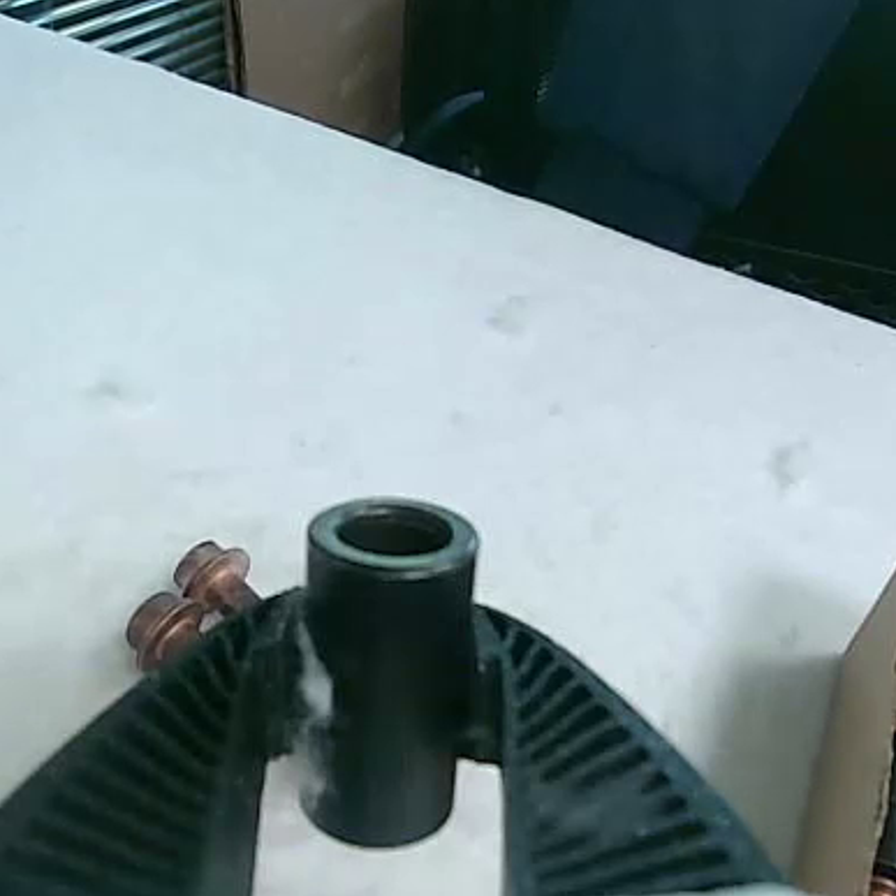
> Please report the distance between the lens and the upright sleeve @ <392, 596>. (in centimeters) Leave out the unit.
11.9
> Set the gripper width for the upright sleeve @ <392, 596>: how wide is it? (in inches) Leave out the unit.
0.8
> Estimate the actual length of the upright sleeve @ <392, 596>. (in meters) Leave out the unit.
0.044
